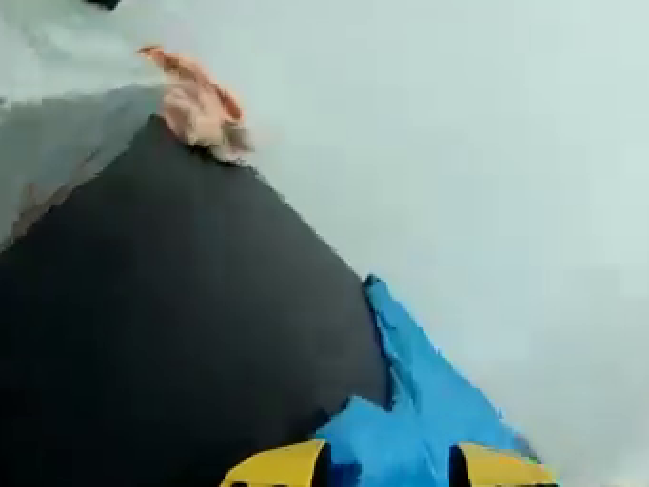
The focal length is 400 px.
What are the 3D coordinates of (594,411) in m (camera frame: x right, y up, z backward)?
(0.732, -0.464, -0.854)

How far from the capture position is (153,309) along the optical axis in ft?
0.519

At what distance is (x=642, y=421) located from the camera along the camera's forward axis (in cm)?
89.8

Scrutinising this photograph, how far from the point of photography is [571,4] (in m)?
0.574

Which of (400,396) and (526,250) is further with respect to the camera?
(526,250)

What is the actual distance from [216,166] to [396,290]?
0.410 metres

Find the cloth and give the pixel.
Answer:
(408, 449)

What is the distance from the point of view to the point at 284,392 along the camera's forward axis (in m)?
0.195

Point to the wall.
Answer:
(530, 134)

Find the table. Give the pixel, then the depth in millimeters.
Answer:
(132, 362), 124 millimeters

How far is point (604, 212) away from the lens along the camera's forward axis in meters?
0.694

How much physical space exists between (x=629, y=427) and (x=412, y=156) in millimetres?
1104

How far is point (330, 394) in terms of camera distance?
23.8 cm

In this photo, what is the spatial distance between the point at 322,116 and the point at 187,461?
582 mm

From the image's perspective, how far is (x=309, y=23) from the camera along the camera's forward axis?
22.72 inches

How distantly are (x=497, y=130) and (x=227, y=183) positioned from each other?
47.7 cm

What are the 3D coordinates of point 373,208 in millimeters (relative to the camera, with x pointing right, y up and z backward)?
(82, 59, -672)

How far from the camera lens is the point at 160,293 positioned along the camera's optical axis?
0.172m

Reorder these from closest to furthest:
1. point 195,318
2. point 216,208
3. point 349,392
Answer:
point 195,318 → point 349,392 → point 216,208

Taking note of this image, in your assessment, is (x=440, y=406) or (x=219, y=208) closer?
(x=219, y=208)
